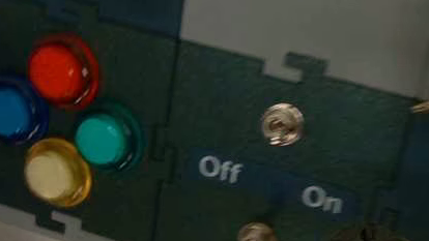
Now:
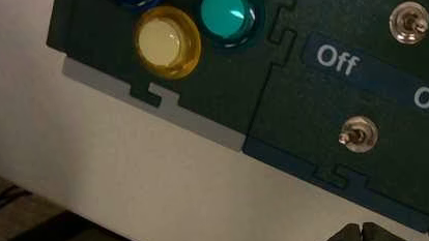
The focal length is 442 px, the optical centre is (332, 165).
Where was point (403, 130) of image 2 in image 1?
[300, 231]
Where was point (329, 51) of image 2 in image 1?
[210, 162]
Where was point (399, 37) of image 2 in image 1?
[276, 140]
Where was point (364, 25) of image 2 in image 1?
[238, 132]
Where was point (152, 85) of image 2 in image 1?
[54, 213]
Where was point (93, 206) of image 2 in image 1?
out of view
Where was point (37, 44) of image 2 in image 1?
out of view
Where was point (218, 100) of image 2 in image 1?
[117, 221]
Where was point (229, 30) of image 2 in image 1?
[106, 157]
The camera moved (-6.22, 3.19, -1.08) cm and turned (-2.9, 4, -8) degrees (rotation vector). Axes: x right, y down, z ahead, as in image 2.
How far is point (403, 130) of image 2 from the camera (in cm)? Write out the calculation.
Match in image 1: (300, 231)
Lens distortion: small
With the camera's turn undone = (300, 231) rotated by (2.9, -4, 8) degrees = (262, 202)
Parallax in x = 262 - 403 = -141 px
Pixels from centre = 262 - 332 = -70 px
Depth = (focal length * move right - pixels from centre * move ahead) / parallax = (442 * (-6.22) - (-70) * (-1.08)) / (-141) = (-2749.24 - 75.6) / (-141) = -2824.84 / (-141) = 20.0 cm
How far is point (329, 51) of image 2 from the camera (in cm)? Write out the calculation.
Match in image 1: (210, 162)
Lens distortion: small
With the camera's turn undone = (210, 162) rotated by (2.9, -4, 8) degrees = (179, 120)
Parallax in x = 179 - 329 = -150 px
Pixels from centre = 179 - 332 = -153 px
Depth = (focal length * move right - pixels from centre * move ahead) / parallax = (442 * (-6.22) - (-153) * (-1.08)) / (-150) = (-2749.24 - 165.24) / (-150) = -2914.48 / (-150) = 19.4 cm
